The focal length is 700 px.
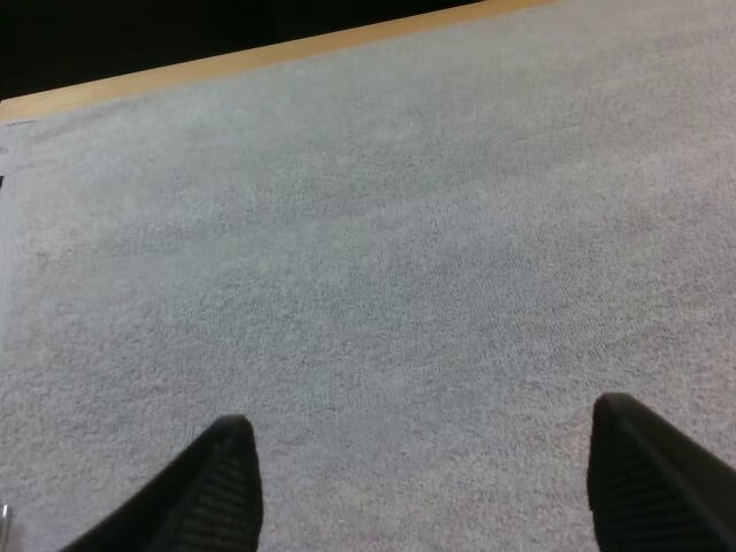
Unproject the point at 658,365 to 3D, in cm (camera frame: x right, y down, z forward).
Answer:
(13.3, 3.7, 34.0)

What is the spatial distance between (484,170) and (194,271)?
200mm

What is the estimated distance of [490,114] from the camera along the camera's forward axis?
51.6 cm

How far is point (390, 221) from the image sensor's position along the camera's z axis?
436mm

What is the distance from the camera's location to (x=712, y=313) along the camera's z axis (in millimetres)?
362

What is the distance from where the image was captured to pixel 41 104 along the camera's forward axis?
591mm

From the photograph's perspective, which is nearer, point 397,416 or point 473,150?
point 397,416

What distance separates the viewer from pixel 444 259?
407mm

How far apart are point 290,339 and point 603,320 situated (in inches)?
6.49

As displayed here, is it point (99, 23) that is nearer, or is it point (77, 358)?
point (77, 358)

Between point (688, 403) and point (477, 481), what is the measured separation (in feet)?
0.34

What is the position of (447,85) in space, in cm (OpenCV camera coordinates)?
(5.1, -15.9, 55.0)

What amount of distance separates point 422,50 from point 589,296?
1.006ft

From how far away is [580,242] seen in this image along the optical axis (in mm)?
411

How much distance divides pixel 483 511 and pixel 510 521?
1.2 centimetres

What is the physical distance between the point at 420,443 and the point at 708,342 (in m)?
0.15

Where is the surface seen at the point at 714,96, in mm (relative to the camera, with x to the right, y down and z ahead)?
(236, -137, 502)

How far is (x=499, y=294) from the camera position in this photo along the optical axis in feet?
1.27

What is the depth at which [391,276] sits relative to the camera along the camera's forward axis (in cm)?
40.1

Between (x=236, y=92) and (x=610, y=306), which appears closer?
(x=610, y=306)

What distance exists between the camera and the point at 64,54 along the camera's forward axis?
66.2 centimetres
